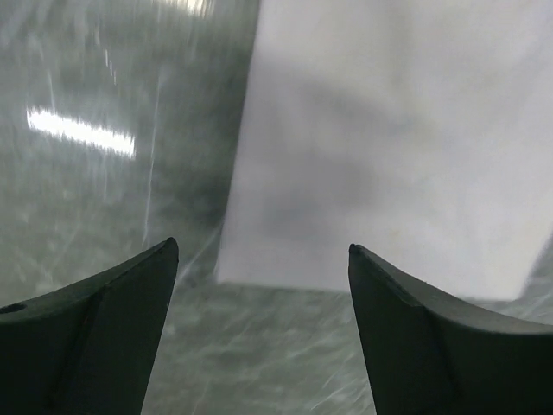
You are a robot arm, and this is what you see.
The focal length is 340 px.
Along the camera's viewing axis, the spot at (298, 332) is 10.2 inches out.
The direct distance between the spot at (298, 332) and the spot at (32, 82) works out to 8.9 inches.
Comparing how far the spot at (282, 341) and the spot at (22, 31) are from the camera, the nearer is the spot at (22, 31).
